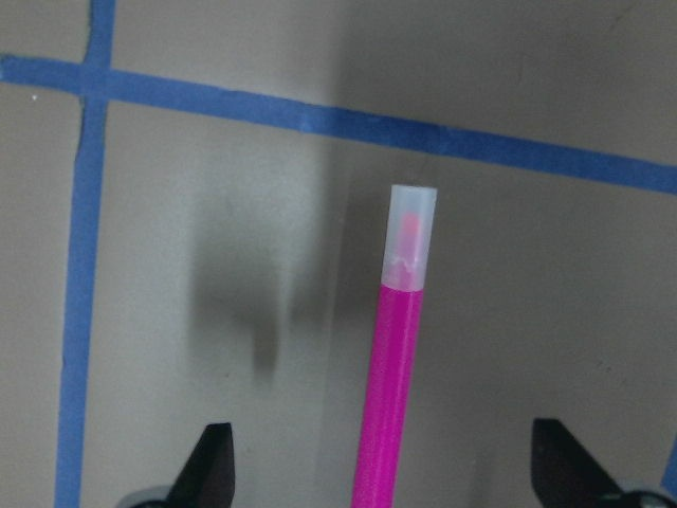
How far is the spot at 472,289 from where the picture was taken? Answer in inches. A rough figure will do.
7
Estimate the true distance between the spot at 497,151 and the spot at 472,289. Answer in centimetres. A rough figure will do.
5
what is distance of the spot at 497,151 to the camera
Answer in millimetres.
173
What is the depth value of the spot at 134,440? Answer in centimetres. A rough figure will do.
19
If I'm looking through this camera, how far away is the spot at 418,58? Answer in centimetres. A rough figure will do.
17
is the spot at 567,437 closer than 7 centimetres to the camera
no
